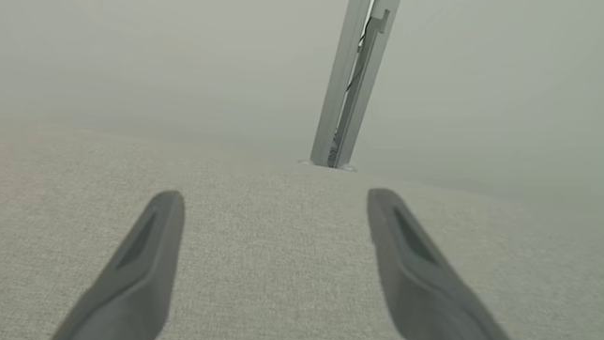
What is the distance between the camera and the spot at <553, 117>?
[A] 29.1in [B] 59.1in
A
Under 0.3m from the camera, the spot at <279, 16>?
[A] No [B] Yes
A
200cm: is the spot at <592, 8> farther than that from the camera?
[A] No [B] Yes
A
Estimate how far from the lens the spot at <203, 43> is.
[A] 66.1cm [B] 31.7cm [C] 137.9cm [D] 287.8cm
A
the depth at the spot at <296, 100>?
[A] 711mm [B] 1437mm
A
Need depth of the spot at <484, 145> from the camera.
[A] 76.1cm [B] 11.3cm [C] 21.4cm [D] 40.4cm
A
